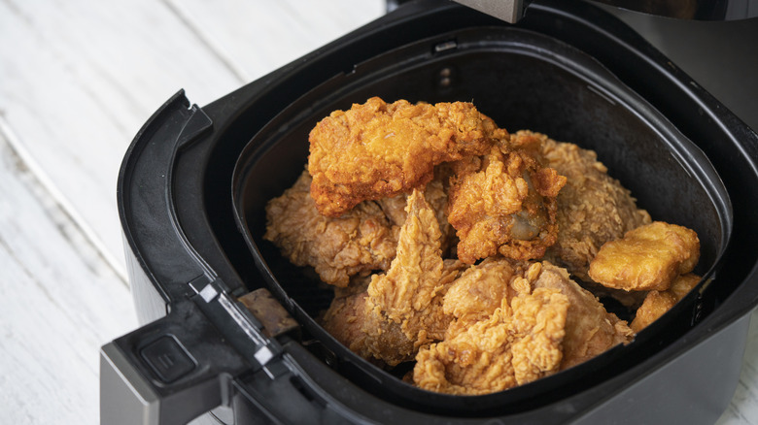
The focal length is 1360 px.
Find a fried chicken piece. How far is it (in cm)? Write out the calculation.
Pixel: (514, 329)
Endpoints: (417, 356), (602, 306)
Size in the image = sqrt((602 - 417)^2 + (356 - 306)^2) = 192 px
Actual size: about 8.5 cm
Distance = focal length * actual size / size in the image = 1360 * 8.5 / 192 = 60.2 cm
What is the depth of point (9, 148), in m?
0.856
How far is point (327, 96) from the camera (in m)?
0.698
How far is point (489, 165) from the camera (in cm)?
63.4
